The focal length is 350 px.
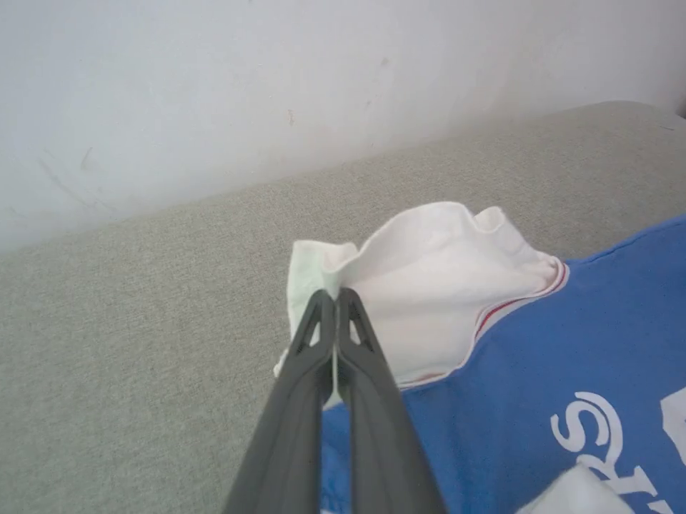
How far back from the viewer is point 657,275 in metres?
0.236

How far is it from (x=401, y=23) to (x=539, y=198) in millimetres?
257

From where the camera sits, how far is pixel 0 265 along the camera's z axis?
273 millimetres

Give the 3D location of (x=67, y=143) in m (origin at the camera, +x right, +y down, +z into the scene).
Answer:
(-0.278, -0.115, 0.349)

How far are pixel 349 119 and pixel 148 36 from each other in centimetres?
24.0

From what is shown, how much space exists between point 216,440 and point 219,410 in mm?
15

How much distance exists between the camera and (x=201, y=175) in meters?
0.437

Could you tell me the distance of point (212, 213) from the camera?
0.302 m

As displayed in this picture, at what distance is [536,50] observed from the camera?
498 mm

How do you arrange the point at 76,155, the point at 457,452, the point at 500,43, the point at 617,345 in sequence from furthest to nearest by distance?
the point at 500,43, the point at 76,155, the point at 617,345, the point at 457,452

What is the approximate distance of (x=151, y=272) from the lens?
0.857 ft

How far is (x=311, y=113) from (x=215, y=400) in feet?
1.151

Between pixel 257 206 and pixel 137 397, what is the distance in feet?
0.546

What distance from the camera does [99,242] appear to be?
0.936ft

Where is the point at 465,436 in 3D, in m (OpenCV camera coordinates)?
(0.063, 0.093, 0.183)

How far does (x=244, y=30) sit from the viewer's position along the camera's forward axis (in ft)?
1.096

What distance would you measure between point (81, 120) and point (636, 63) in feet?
2.849

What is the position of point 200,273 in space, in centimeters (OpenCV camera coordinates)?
(-10.3, 1.2, 25.8)

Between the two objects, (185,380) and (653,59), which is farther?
(653,59)

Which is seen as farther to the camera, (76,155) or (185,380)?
(76,155)

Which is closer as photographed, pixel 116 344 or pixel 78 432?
pixel 78 432

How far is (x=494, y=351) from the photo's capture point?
0.210 meters

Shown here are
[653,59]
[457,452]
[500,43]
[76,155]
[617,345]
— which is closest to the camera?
[457,452]
